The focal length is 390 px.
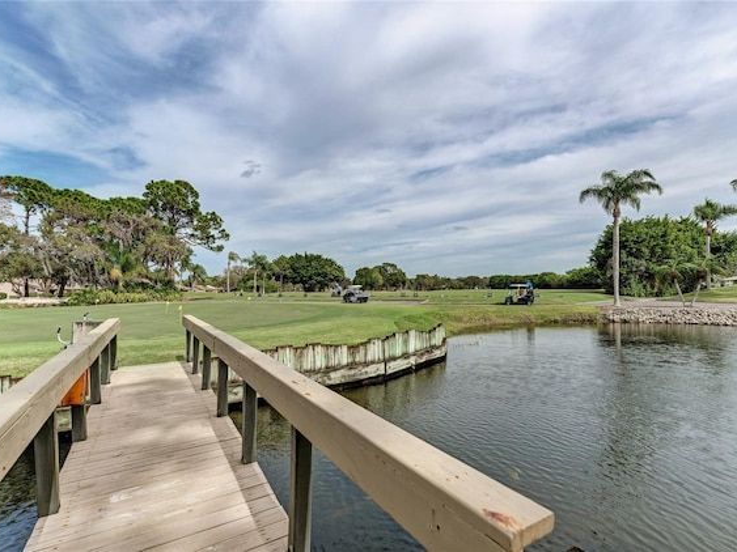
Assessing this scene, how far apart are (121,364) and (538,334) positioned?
19.8 meters

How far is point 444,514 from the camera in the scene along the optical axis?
1.03 meters

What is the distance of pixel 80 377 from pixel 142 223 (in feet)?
149

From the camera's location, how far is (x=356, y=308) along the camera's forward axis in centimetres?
2325

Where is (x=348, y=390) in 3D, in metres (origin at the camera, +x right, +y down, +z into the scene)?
(-0.52, 3.11, 10.57)

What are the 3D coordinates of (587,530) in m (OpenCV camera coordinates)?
(2.71, 3.16, 4.71)

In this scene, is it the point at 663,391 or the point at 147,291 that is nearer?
the point at 663,391

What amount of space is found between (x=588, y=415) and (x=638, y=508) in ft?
11.9

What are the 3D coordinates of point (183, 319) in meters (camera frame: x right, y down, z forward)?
(-3.28, 0.79, 7.08)

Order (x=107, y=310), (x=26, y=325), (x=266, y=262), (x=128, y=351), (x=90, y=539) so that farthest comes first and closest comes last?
1. (x=266, y=262)
2. (x=107, y=310)
3. (x=26, y=325)
4. (x=128, y=351)
5. (x=90, y=539)

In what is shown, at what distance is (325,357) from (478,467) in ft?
15.6

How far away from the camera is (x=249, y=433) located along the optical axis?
3436 mm

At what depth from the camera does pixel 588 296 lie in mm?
40864

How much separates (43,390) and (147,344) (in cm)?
938

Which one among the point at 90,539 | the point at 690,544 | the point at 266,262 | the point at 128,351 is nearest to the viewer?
the point at 90,539

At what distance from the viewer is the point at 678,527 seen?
4.70m

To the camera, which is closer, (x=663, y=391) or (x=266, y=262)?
(x=663, y=391)

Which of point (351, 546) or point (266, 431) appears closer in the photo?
point (351, 546)

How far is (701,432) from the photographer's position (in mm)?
7371

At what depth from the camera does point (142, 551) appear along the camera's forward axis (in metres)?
2.32

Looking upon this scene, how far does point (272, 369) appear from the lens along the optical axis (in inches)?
103

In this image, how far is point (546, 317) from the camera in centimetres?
2692

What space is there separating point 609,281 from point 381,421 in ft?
169
